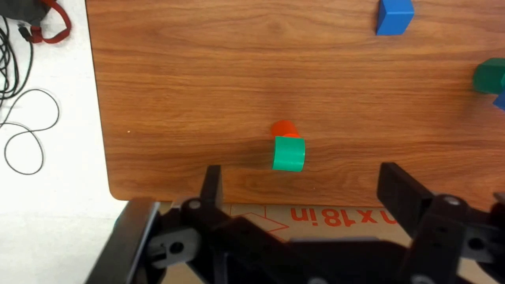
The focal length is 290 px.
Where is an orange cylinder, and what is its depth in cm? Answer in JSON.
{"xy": [284, 129], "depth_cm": 32.4}
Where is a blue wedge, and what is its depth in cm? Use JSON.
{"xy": [395, 16], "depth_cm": 30.0}
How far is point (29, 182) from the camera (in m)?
1.205
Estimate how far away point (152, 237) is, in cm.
10.0
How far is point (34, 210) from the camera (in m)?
1.247
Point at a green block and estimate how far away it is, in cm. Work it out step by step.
Position in the image: (289, 154)
Opposite edges: (287, 170), (290, 137)
Size in the image = sqrt((290 - 287)**2 + (170 - 137)**2) = 33 px
Real size ~ 3.3 cm
Depth = focal length * real size / size in the image = 290 * 3.3 / 33 = 29.0 cm
